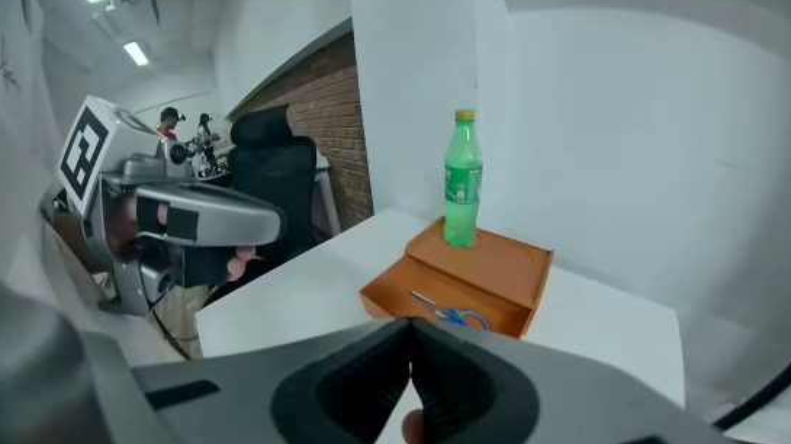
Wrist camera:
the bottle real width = 6 centimeters
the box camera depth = 32 centimeters
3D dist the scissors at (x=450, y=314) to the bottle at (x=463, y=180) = 21 centimeters
